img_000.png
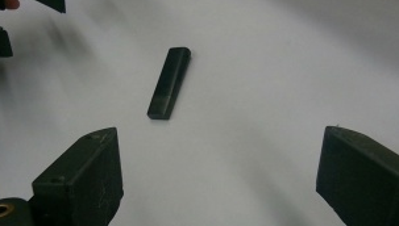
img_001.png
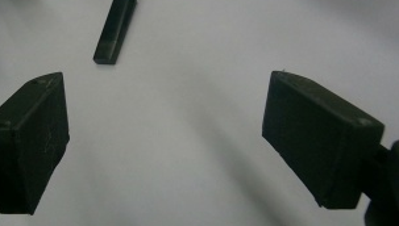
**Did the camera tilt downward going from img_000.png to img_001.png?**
Yes

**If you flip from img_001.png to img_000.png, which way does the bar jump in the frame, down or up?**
Down

